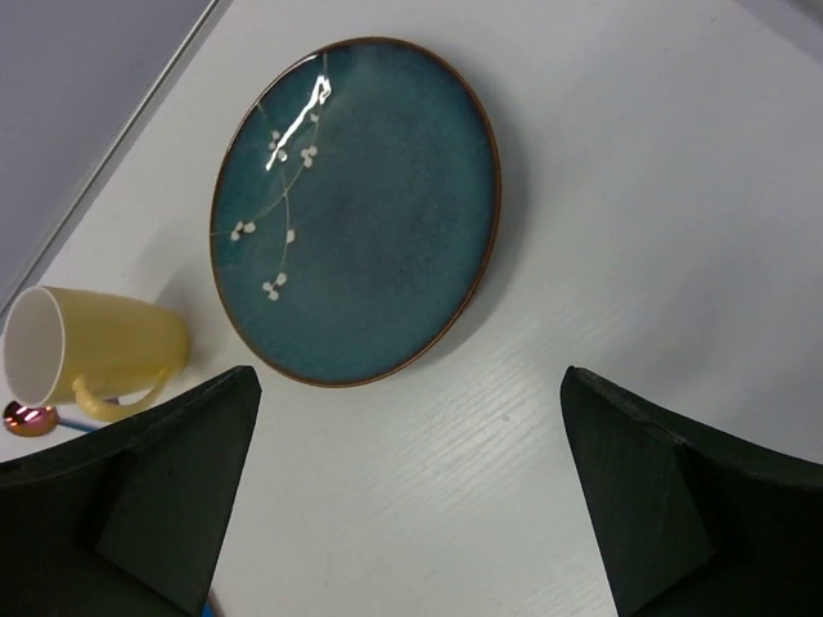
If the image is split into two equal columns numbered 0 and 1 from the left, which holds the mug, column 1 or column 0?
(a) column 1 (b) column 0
b
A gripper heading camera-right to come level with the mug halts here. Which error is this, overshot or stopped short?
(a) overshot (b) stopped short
a
